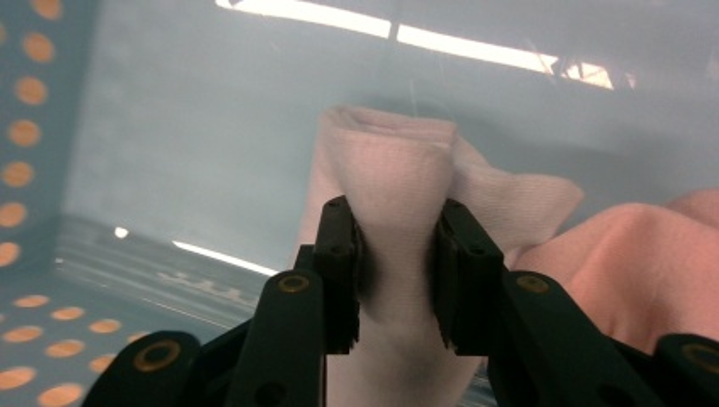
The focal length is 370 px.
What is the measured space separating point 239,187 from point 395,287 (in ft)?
0.269

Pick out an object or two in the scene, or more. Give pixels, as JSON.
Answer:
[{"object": "pink cloth", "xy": [645, 255]}, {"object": "white cloth", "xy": [399, 180]}]

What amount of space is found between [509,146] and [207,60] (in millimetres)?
118

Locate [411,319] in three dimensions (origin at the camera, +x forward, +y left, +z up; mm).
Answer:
(91, -13, -29)

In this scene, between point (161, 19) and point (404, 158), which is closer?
point (404, 158)

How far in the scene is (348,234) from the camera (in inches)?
3.24

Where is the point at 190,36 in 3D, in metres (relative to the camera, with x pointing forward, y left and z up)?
(0.141, 0.065, 0.064)

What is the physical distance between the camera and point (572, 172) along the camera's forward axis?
13.0 cm

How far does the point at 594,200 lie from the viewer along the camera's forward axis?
5.11 inches

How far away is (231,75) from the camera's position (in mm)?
140

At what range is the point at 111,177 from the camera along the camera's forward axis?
0.492 feet

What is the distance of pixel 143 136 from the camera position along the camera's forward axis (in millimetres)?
147

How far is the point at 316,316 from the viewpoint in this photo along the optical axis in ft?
0.200

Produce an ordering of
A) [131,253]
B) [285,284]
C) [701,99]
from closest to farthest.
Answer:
[285,284]
[701,99]
[131,253]

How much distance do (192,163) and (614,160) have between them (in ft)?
0.513

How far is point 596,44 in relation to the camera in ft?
0.411

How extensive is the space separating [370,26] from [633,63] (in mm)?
91

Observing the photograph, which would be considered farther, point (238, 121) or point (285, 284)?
point (238, 121)
